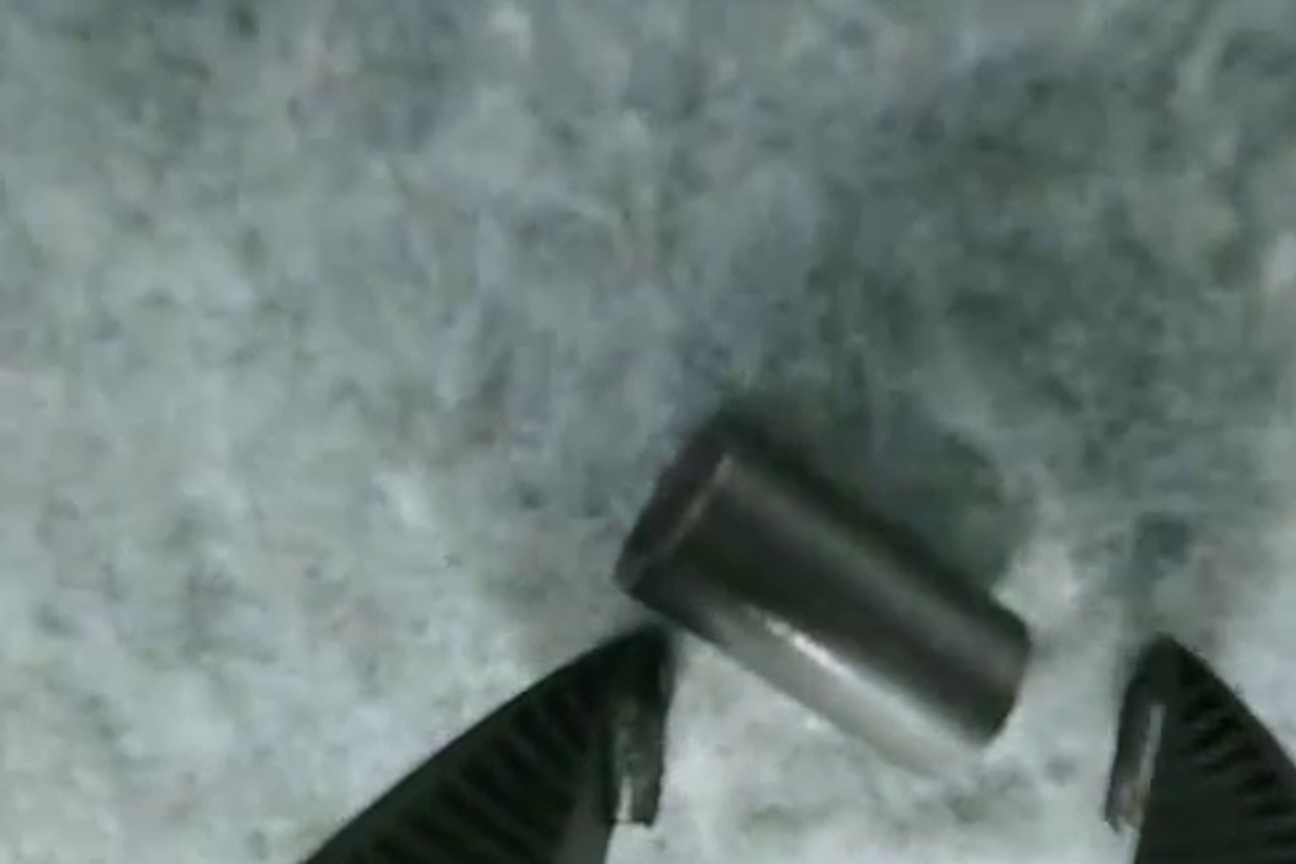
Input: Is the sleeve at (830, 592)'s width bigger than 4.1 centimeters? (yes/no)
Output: No
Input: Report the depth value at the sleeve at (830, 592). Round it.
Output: Its depth is about 10 centimeters.
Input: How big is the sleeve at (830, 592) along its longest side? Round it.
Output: About 4 centimeters, I think.
